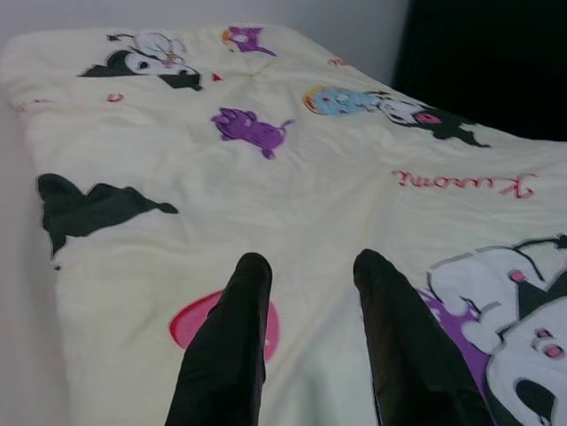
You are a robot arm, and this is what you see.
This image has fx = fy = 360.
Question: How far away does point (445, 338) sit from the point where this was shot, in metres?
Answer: Roughly 0.070 metres from the viewpoint.

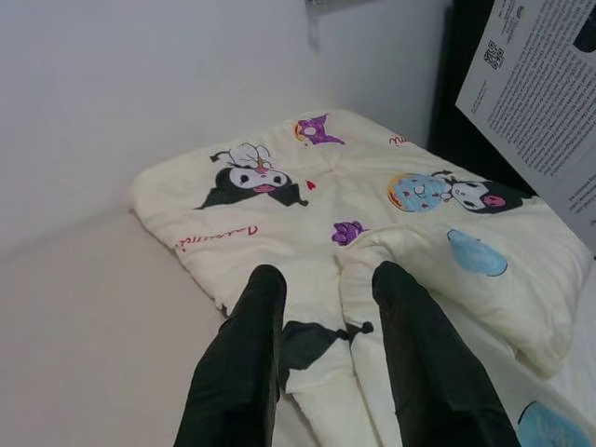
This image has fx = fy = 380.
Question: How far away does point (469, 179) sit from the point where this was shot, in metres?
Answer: Roughly 0.799 metres from the viewpoint.

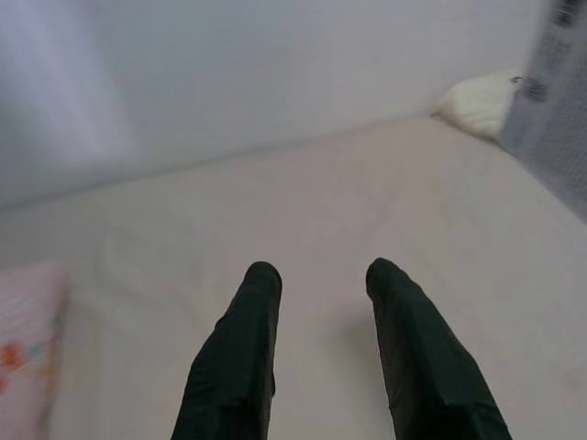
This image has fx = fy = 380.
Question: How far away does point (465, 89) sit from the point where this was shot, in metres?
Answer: Roughly 0.935 metres from the viewpoint.

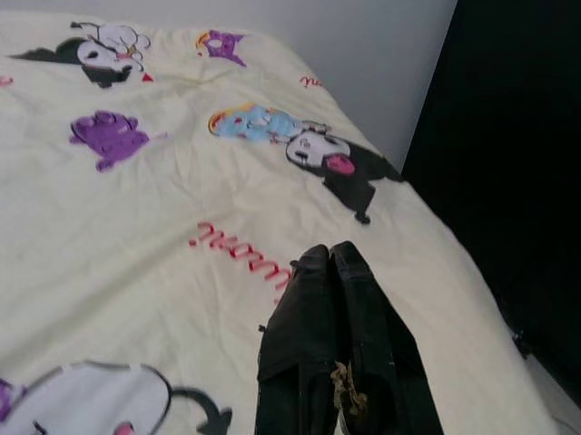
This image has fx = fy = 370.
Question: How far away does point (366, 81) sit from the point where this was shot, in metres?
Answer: Roughly 0.952 metres from the viewpoint.

